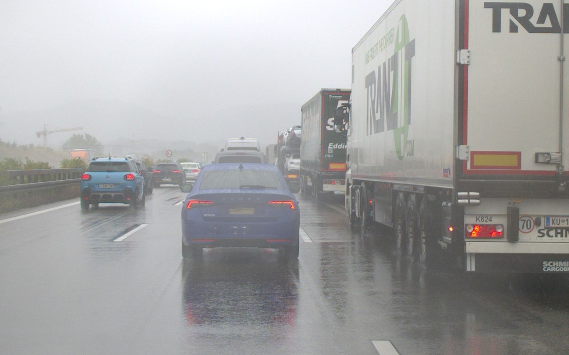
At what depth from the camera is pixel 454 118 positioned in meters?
13.3

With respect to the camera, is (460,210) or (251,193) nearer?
(460,210)

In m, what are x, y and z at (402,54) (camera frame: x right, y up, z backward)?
(1.29, 1.34, -13.26)

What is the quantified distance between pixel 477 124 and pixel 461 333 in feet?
7.48

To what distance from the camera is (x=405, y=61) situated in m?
13.3

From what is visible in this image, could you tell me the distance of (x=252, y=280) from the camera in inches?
667

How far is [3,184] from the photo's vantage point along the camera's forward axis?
102 feet

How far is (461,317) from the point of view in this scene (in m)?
13.2

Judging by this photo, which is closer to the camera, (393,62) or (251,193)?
(393,62)

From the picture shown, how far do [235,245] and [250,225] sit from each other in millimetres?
358

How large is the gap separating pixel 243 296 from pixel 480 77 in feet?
17.7

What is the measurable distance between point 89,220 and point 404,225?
63.1 feet

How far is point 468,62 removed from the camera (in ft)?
43.4

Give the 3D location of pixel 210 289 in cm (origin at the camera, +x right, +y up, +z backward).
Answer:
(-104, -157, -1703)

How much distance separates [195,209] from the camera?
17.3 m

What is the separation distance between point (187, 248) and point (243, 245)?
79 cm

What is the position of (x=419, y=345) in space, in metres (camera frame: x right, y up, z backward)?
(1.47, -1.82, -13.24)

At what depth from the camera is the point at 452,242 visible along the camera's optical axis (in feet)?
43.1

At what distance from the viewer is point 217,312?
670 inches

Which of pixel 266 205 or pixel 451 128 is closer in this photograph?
pixel 451 128

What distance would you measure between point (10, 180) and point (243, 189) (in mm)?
15491
